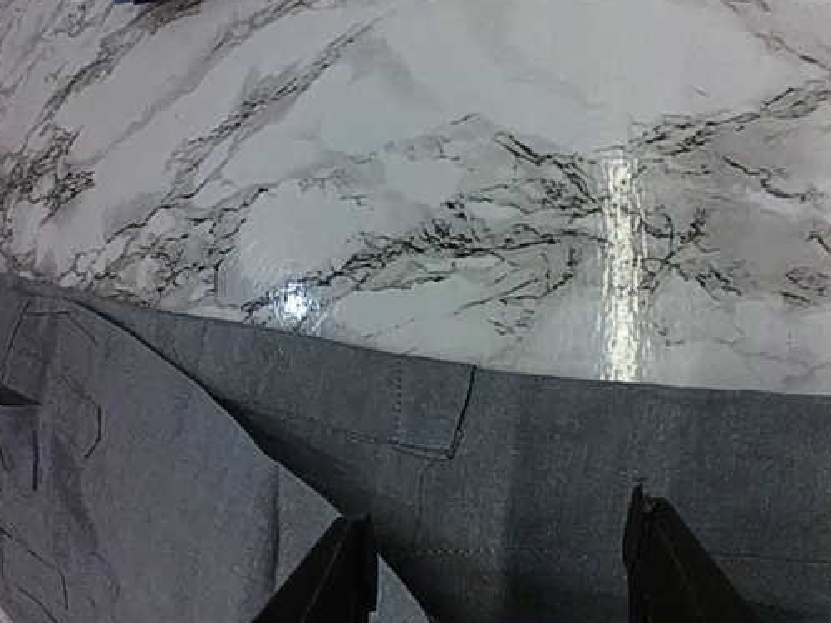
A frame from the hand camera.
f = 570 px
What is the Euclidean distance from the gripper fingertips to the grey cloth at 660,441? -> 8.3cm
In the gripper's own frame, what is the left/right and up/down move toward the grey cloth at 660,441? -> right 5.3cm, then down 3.1cm
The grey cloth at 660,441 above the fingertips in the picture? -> yes
